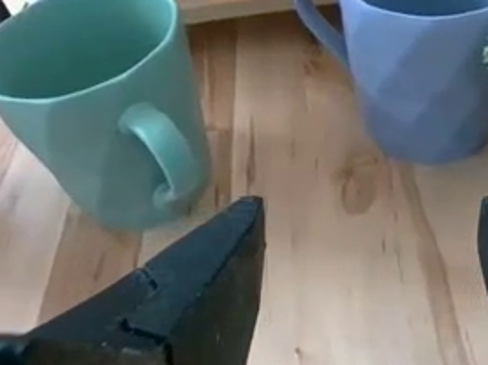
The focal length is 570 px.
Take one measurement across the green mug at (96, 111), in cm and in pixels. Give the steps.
Actual size ≈ 7.7 cm
Opposite edges: (15, 132), (196, 87)
Size in the image = √((196 - 15)² + (132 - 87)²) = 187 px
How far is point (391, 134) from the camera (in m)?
0.295
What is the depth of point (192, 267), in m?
0.075
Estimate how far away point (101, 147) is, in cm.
23.9
